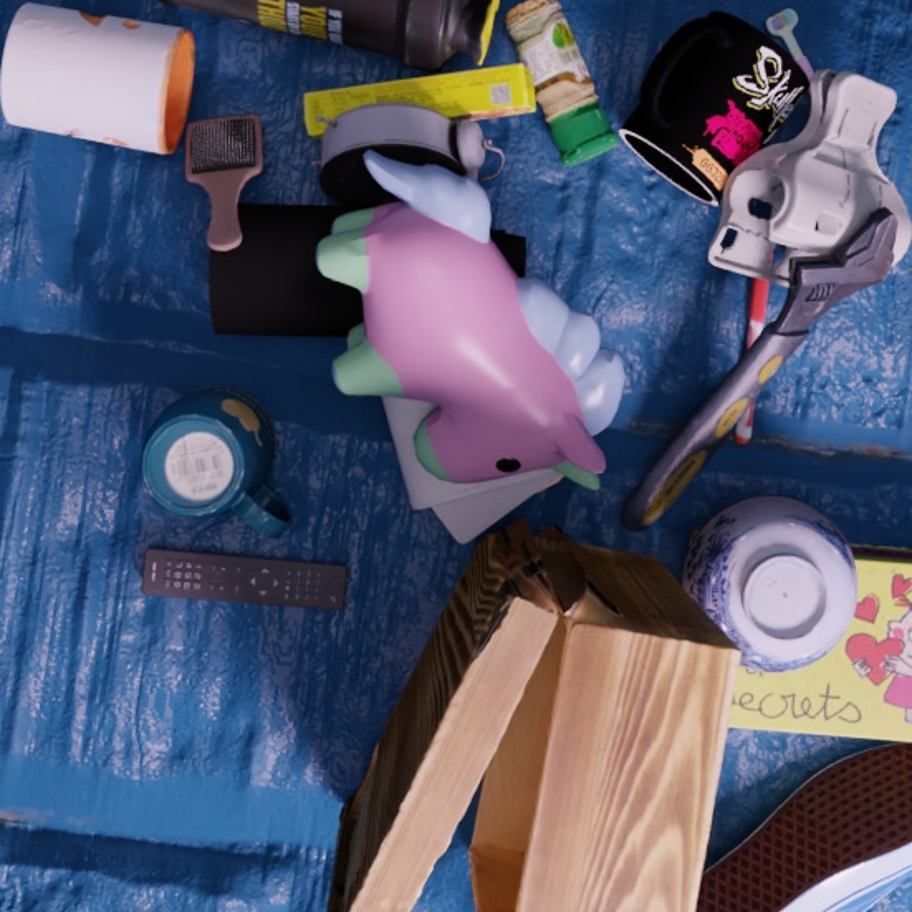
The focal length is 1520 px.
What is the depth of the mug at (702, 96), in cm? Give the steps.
Edges: (765, 31), (658, 173)
True span across the line of sight ≈ 11.5 cm
Apparent span = √((765 - 658)² + (173 - 31)²) = 178 px
Depth = focal length · true span / apparent span = 1520 · 11.5 / 178 = 98.2 cm
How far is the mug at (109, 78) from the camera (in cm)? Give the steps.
Edges: (2, 60), (192, 91)
True span across the line of sight ≈ 12.5 cm
Apparent span = √((192 - 2)² + (91 - 60)²) = 193 px
Depth = focal length · true span / apparent span = 1520 · 12.5 / 193 = 98.4 cm
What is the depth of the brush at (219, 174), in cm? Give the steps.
Edges: (221, 116), (229, 251)
True span across the line of sight ≈ 8.6 cm
Apparent span = √((229 - 221)² + (251 - 116)²) = 135 px
Depth = focal length · true span / apparent span = 1520 · 8.6 / 135 = 96.8 cm
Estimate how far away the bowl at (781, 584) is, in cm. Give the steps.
Edges: (771, 495), (771, 672)
True span across the line of sight ≈ 11.1 cm
Apparent span = 672 - 495 = 177 px
Depth = focal length · true span / apparent span = 1520 · 11.1 / 177 = 95.3 cm
